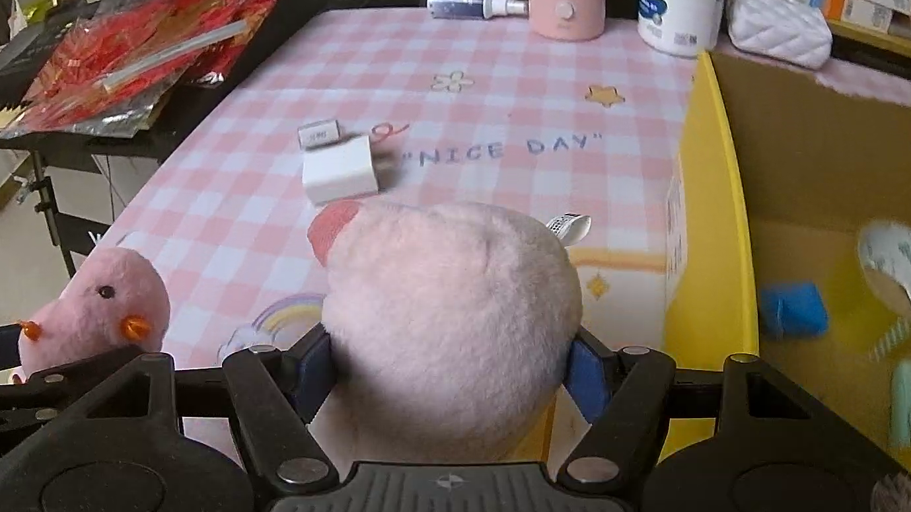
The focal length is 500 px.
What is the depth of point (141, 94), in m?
0.416
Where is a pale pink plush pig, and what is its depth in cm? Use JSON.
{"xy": [452, 306], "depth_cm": 10.5}
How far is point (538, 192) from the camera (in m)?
0.340
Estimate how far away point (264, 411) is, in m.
0.071
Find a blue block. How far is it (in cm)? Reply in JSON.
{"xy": [795, 310], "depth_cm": 22.1}
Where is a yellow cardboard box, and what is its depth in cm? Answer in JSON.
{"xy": [716, 234], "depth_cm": 17.8}
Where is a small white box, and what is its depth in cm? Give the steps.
Position in the image: (320, 135)
Edges: (298, 140), (341, 129)
Span in pixels = √((341 − 298)² + (140 − 129)²) = 44 px
Actual span ≈ 3.2 cm
Distance from the camera = focal length × actual span / span in pixels = 500 × 3.2 / 44 = 36.4 cm
